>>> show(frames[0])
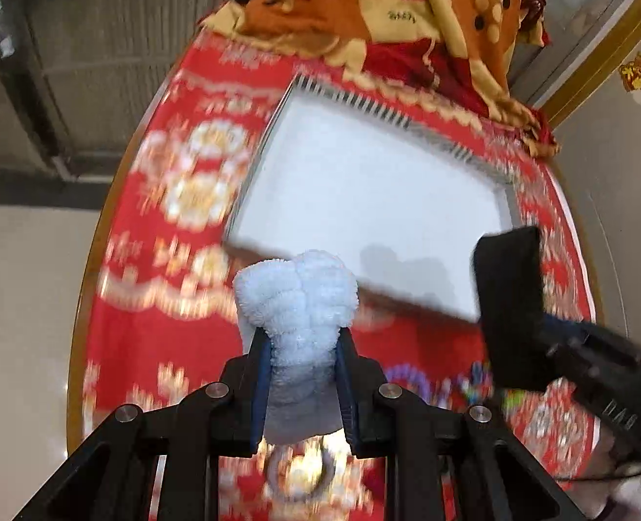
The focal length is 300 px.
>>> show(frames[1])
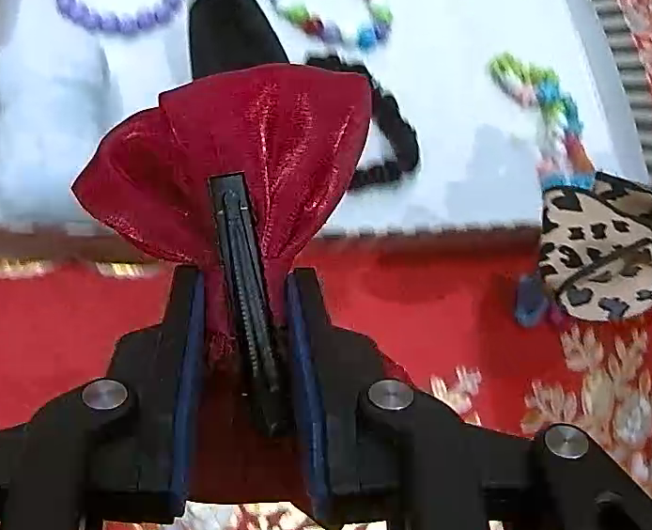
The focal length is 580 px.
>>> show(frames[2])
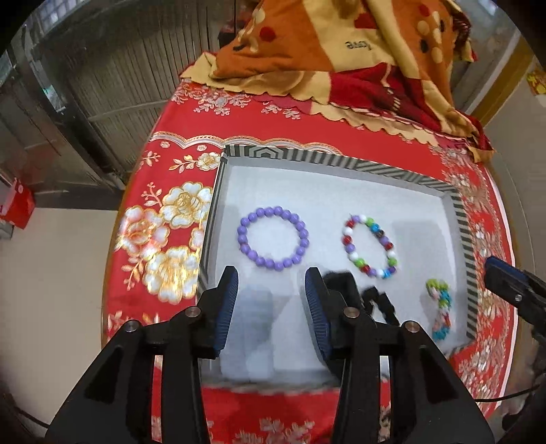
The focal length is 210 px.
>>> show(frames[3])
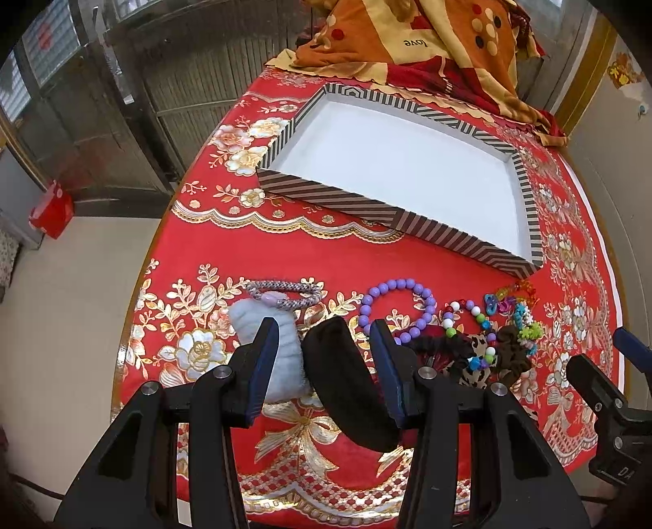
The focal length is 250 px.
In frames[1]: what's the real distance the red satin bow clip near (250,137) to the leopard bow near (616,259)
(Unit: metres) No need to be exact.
Around 0.12 metres, point to point.

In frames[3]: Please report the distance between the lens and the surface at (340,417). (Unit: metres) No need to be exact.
Maybe 0.14 metres.

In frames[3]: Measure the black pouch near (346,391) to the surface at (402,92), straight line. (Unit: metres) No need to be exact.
Looks like 0.49 metres.

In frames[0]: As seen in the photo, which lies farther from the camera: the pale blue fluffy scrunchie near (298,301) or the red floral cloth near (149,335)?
Probably the red floral cloth.

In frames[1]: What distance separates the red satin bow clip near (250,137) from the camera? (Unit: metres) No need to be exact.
Close to 0.12 metres.

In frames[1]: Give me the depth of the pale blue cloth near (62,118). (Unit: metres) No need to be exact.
Somewhere near 0.20 metres.

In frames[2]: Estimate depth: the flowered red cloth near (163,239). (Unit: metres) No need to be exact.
About 0.20 metres.

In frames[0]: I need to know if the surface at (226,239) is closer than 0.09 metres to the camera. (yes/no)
No

